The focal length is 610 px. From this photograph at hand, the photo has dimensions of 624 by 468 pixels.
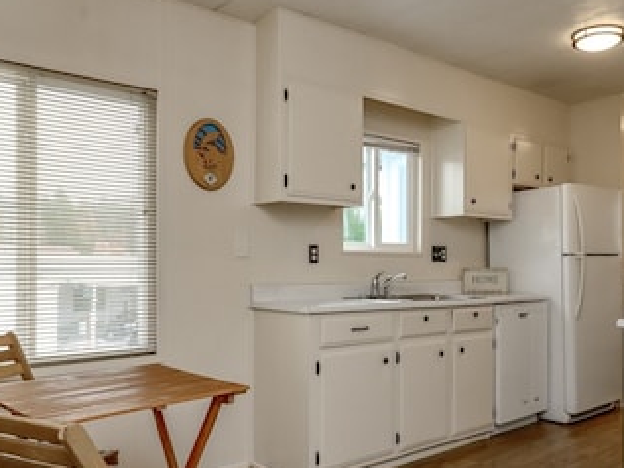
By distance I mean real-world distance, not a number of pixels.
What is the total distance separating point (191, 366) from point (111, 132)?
4.14ft

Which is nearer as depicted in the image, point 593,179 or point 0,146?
point 0,146

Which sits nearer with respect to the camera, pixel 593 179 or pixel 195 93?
pixel 195 93

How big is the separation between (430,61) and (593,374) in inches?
100

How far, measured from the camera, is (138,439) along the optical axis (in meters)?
3.11

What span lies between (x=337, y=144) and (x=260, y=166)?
1.50ft

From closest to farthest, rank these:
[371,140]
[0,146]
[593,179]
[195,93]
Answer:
[0,146], [195,93], [371,140], [593,179]

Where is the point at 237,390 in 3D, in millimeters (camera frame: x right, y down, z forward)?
(-242, 527, 2028)

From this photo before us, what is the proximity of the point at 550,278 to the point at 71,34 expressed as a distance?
3.32m

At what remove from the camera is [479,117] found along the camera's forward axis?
14.3 feet

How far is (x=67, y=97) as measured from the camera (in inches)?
122

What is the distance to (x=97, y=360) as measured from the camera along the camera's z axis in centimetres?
305

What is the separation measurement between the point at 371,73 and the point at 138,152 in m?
1.46

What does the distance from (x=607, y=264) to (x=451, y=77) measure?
1826mm

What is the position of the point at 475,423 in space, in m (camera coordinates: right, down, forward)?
(1.06, 1.22, 3.71)

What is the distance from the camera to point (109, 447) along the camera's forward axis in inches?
119

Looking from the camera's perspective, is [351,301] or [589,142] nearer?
[351,301]

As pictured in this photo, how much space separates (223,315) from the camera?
342cm

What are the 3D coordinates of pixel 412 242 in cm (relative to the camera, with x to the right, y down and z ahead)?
(74, 7, 433)

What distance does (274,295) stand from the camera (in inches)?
141

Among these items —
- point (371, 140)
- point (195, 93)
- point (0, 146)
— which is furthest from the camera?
point (371, 140)

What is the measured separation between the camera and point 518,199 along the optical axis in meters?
4.53

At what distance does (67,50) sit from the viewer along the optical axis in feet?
10.0
